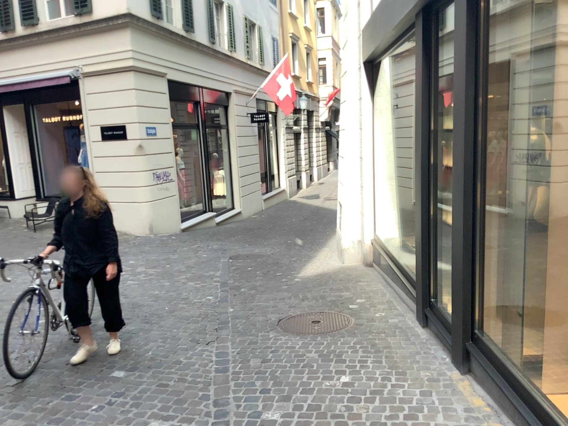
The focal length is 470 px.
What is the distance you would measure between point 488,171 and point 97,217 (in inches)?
115

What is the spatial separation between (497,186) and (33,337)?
13.4 ft

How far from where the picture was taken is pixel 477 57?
2885mm

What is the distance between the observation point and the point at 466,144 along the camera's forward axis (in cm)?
297

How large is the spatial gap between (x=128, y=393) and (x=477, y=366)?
2358 mm

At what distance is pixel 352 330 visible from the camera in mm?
4285

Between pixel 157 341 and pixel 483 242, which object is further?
pixel 157 341

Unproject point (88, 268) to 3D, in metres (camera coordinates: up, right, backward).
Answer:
(-0.45, -1.54, -3.80)

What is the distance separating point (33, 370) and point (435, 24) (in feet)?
13.7

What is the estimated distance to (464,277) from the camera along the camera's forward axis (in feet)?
10.2

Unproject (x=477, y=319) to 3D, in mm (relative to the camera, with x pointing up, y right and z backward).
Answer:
(-709, 1319, -3131)

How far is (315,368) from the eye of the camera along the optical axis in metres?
3.50

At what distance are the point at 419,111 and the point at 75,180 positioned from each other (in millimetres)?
2909

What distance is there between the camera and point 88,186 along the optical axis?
12.5ft

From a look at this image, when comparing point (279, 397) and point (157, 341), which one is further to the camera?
point (157, 341)

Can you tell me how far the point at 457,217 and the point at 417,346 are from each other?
4.18 feet

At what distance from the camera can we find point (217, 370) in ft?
11.8

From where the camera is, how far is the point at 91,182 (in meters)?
3.83

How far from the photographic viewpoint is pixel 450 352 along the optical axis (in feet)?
11.1

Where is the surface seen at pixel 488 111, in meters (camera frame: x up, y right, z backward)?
(0.65, 1.33, -3.00)
